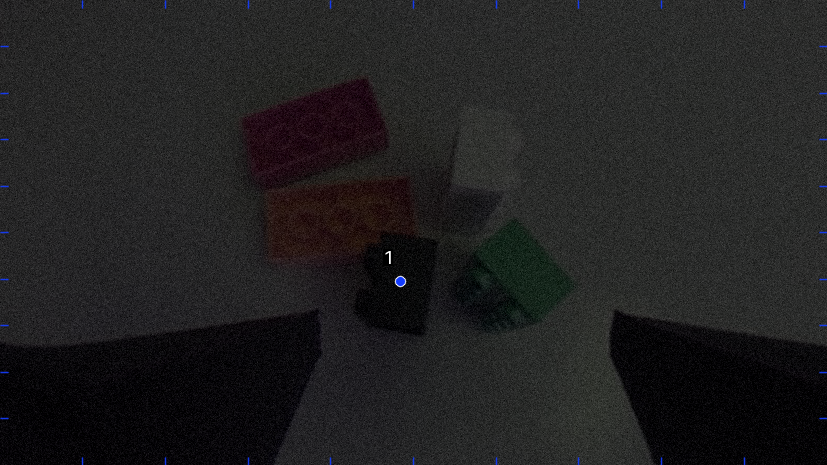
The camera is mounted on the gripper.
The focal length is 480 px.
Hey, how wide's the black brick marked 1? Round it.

To fit around the black brick marked 1, the fingers should spread 2 centimeters.

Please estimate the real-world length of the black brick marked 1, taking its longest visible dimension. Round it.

The real-world length of the black brick marked 1 comes to approximately 3 centimeters.

